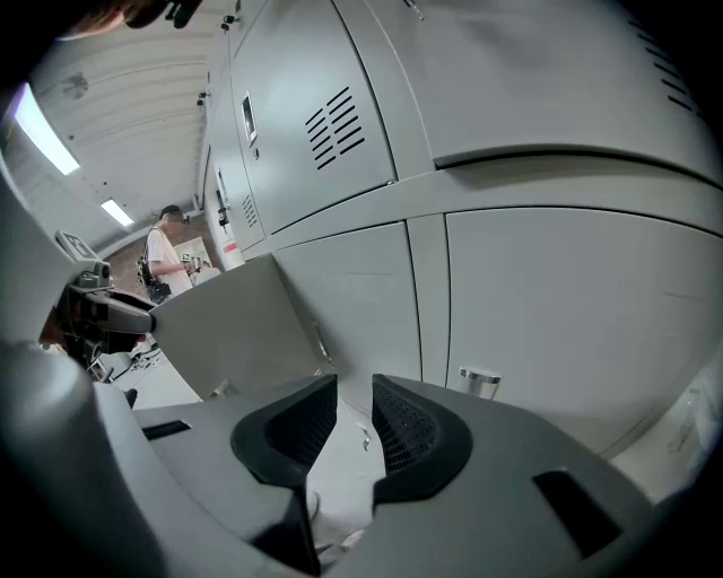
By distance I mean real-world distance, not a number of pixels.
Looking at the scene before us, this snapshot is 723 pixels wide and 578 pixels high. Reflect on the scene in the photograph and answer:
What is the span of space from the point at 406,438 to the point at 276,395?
6.8cm

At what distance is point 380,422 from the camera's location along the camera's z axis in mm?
93

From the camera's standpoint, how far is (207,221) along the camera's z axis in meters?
3.230

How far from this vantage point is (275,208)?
0.249 m

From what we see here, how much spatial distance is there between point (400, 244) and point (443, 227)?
0.130 ft

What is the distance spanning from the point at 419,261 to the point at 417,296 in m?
0.035

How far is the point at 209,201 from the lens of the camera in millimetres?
2810

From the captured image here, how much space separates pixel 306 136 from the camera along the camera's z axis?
14.8 centimetres

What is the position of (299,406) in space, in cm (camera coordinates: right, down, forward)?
(-2.6, 5.2, 6.5)

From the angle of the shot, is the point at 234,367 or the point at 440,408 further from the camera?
the point at 234,367

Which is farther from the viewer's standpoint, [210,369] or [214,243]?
[214,243]

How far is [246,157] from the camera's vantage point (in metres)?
0.244

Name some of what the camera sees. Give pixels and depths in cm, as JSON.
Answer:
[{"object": "open door", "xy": [226, 326], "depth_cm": 27.0}]

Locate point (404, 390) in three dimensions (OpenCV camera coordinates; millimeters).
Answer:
(25, 54, 83)

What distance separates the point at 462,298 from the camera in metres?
0.127

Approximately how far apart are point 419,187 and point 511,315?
119mm

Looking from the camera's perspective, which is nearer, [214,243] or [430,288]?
[430,288]

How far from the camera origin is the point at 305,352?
0.412m
